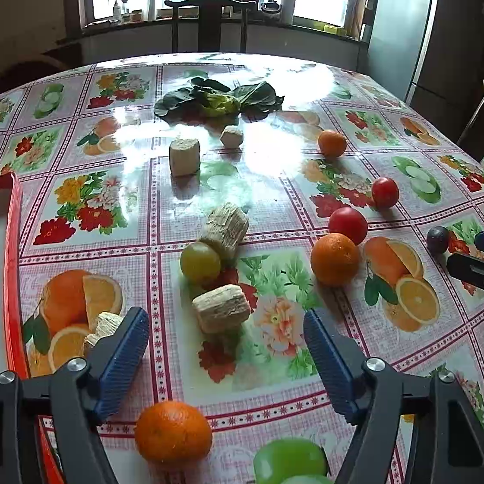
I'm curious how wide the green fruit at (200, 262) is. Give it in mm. 25 mm
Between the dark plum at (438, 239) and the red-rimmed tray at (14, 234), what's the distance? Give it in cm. 37.7 cm
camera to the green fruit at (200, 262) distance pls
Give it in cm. 16.1 cm
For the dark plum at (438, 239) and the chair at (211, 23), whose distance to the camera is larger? the chair
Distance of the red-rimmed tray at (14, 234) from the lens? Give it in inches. 6.7 in
